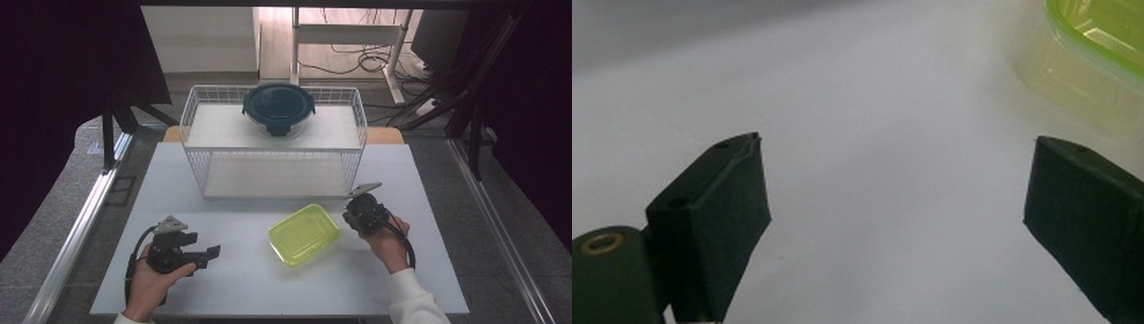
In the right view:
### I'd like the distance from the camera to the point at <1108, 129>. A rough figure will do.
23 centimeters

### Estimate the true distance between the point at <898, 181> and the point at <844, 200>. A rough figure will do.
3 centimeters

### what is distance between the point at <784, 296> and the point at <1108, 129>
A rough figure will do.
21 centimeters

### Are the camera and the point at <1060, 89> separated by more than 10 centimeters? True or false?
true

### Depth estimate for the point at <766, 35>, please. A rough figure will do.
21 centimeters

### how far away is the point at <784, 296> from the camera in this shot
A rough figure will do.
15 centimeters

